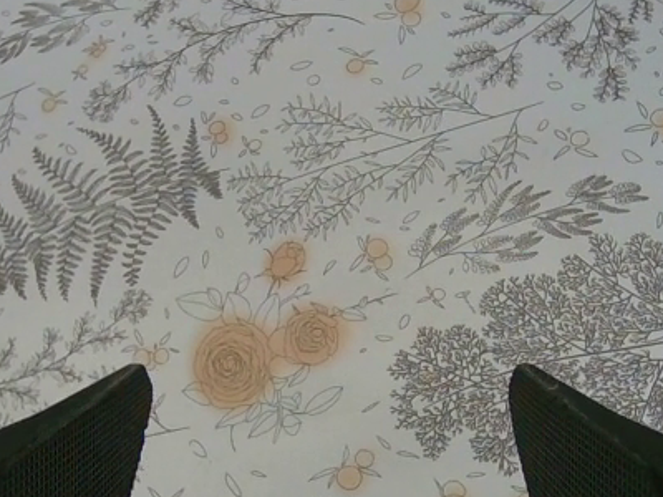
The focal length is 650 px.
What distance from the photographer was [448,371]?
0.289 m

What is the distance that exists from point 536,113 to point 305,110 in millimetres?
113

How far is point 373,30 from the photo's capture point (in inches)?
13.43

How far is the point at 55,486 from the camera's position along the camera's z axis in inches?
3.84

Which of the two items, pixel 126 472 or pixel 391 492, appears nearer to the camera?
pixel 126 472

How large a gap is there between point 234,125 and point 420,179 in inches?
4.03

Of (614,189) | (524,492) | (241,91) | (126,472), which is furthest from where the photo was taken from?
(241,91)

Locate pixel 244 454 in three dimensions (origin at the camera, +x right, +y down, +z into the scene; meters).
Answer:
(-0.041, 0.097, 0.299)

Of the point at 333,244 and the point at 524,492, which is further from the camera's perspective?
the point at 333,244

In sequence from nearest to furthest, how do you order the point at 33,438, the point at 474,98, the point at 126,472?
the point at 33,438, the point at 126,472, the point at 474,98

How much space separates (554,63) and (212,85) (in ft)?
0.569

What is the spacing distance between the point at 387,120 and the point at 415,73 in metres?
0.027

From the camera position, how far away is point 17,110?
0.379 m

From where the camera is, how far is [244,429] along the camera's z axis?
0.991ft

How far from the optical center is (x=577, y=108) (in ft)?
1.007

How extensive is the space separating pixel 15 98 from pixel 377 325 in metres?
0.251

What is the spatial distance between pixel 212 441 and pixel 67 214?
5.85 inches

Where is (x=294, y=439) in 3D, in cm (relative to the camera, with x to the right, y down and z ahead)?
(-1.7, 8.9, 29.6)

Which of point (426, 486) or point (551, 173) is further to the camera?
point (551, 173)

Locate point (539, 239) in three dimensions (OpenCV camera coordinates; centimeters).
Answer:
(9.4, -0.4, 29.5)

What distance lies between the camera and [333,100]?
0.336 metres

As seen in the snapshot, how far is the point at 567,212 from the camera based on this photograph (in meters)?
0.296

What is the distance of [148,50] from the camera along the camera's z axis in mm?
369
